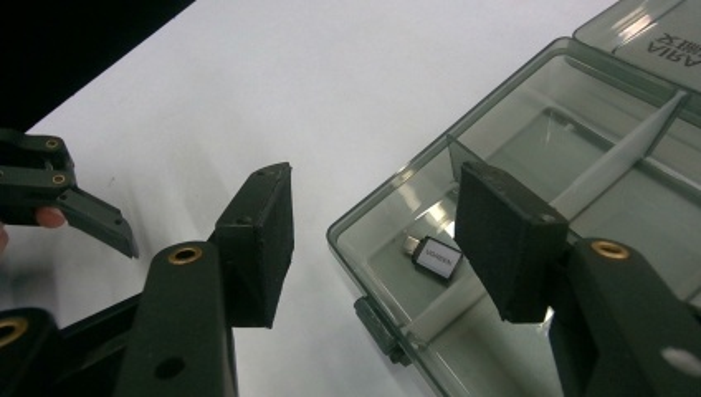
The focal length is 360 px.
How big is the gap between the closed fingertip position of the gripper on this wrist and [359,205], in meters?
0.034

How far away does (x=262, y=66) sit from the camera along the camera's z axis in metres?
0.280

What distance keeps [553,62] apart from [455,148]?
0.058m

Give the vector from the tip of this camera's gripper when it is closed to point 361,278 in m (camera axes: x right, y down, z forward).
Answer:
(-0.005, 0.021, 0.022)

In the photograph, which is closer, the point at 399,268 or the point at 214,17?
the point at 399,268

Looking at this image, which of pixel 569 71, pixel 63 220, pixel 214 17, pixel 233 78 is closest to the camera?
pixel 569 71

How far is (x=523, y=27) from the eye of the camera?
21.0 centimetres

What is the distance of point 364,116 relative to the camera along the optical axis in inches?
8.68

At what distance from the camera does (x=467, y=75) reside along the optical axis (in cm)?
20.8

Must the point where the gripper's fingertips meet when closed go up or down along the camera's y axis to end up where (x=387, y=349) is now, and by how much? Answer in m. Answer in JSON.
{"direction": "down", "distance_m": 0.045}

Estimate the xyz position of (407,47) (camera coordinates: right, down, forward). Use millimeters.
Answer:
(38, -100, 235)

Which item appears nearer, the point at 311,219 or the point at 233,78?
the point at 311,219

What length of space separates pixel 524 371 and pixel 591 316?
0.300 ft

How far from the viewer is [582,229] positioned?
0.152 m

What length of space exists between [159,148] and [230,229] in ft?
0.802

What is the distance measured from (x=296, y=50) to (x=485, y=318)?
228mm

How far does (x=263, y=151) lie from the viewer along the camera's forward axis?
9.34 inches

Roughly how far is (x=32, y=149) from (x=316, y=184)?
14.2 cm

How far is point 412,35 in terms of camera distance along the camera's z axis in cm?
23.8

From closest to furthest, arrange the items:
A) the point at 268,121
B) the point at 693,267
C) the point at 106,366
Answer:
the point at 106,366
the point at 693,267
the point at 268,121

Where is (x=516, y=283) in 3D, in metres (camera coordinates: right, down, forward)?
(0.036, 0.018, 0.078)

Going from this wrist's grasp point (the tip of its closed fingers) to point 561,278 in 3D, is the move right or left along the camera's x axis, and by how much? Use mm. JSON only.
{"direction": "right", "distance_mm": 34}

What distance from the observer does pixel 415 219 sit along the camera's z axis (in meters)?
0.177

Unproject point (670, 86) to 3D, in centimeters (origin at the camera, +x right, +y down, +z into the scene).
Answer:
(11.3, -4.0, 12.6)

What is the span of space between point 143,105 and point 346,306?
10.57 inches

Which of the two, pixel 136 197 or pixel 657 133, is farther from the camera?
pixel 136 197

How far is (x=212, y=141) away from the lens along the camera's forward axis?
0.853ft
